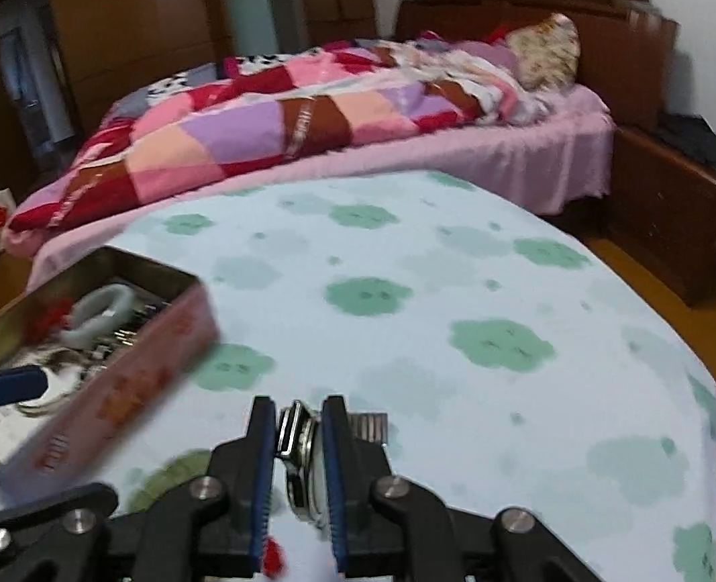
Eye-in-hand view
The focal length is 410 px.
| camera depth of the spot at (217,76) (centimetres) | 177.9 |
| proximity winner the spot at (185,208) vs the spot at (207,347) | spot at (207,347) |
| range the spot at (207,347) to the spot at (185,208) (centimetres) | 24.1 |
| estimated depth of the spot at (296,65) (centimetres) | 120.6 |
